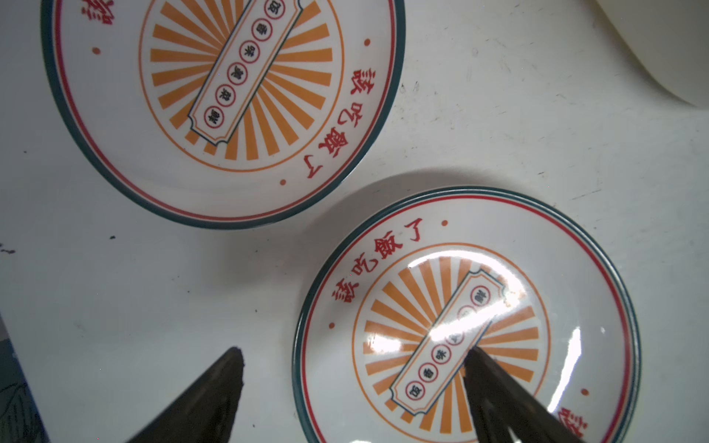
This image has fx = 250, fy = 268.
With the gripper as reference, the plate at column 469, row 266 sits to the right.
Looking down the gripper's axis, the fingertips are behind the plate at column 469, row 266 by 5.3cm.
